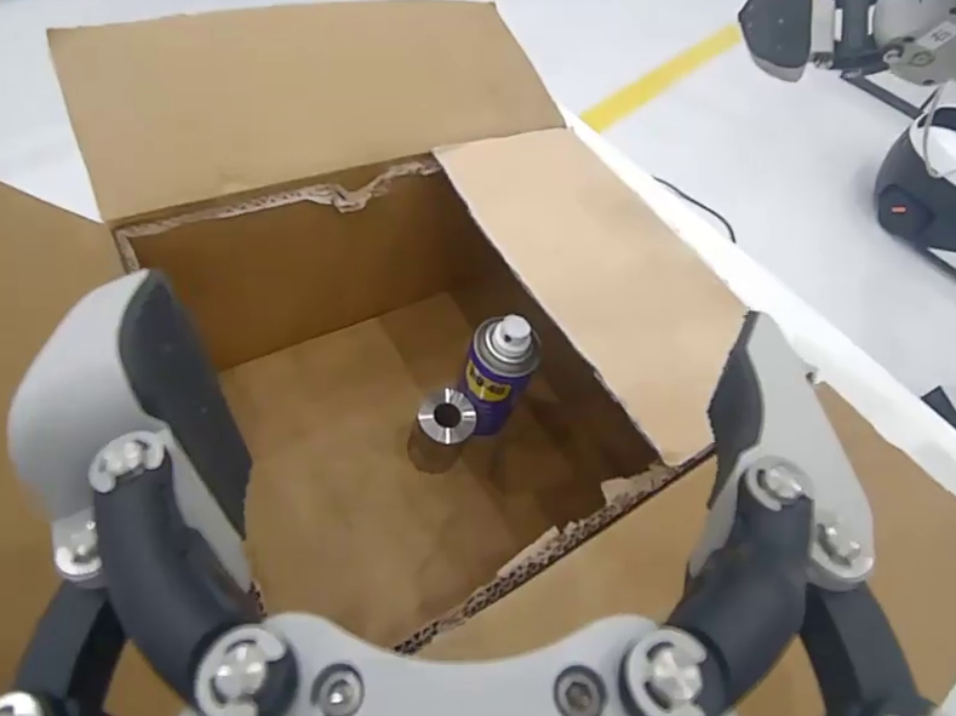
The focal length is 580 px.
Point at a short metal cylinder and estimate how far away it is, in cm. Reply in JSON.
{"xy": [447, 418], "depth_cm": 38.1}
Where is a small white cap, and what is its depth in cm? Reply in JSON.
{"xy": [511, 333], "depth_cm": 34.4}
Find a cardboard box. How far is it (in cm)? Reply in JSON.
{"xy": [344, 182], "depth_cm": 34.2}
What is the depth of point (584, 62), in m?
2.109
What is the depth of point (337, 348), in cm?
44.1
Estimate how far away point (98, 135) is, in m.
0.290
